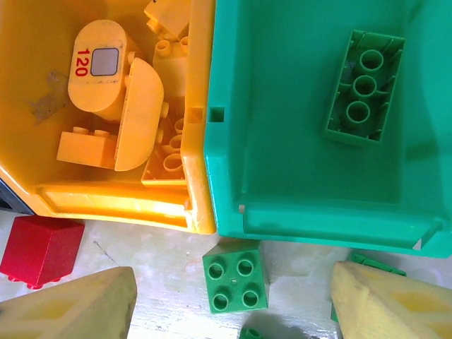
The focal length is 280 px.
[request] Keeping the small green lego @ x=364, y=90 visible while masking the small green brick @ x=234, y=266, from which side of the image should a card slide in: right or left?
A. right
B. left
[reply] B
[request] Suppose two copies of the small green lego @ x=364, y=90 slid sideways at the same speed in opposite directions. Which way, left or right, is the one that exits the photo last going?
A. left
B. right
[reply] A
